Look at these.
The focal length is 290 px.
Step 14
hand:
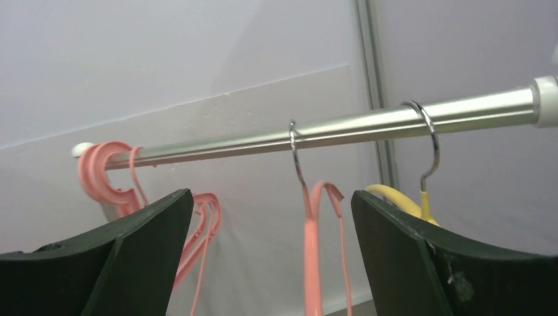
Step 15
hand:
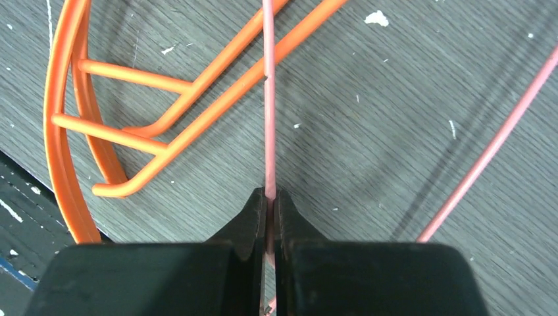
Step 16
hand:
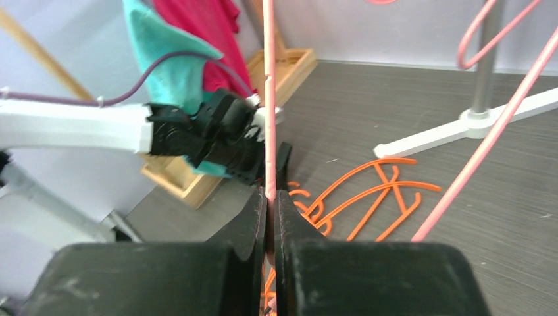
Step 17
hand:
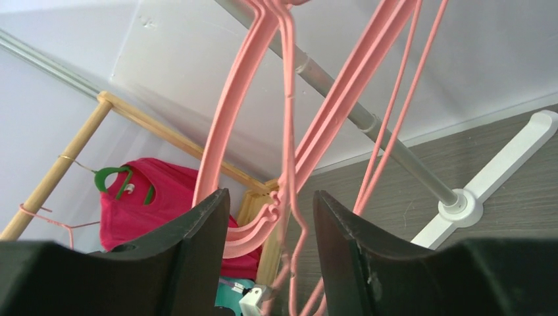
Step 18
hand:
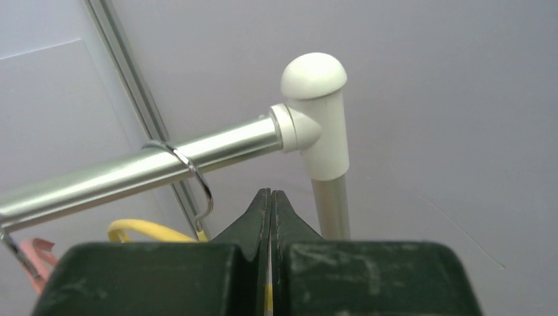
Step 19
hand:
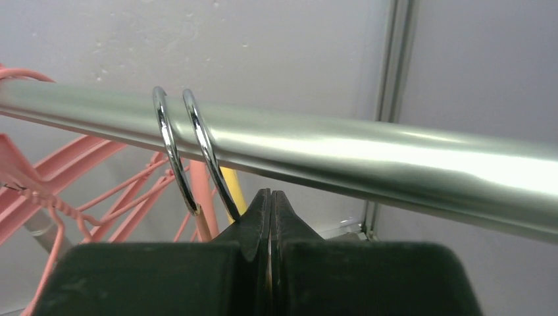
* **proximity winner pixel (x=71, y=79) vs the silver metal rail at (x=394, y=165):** The silver metal rail at (x=394, y=165).
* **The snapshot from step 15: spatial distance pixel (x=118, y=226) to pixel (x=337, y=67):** 157 millimetres.
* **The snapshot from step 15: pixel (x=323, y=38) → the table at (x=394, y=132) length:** 58 millimetres.
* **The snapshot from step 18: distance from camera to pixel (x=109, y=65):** 498 millimetres.
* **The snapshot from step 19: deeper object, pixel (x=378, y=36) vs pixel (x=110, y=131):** Pixel (x=378, y=36).
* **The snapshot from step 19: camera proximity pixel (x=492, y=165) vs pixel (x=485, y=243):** Pixel (x=492, y=165).
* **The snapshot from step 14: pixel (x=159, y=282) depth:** 108 millimetres.
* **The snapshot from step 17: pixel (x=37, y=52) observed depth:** 742 millimetres.
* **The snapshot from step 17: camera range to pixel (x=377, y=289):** 59 millimetres.
